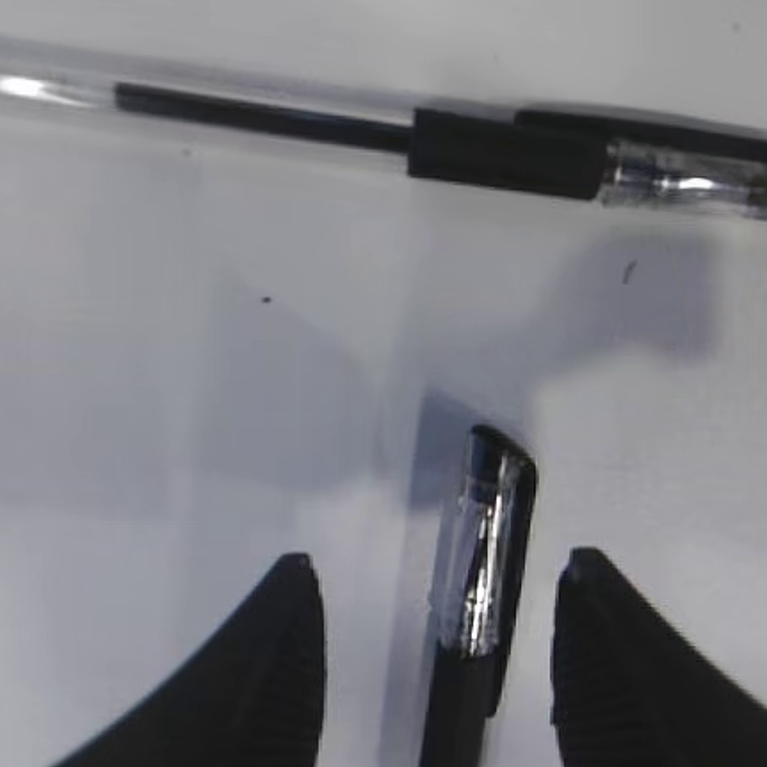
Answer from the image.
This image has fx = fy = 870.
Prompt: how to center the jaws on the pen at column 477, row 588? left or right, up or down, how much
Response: Roughly 0.3 in right and 0.7 in down.

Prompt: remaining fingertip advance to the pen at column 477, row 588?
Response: I'd say 0.7 in.

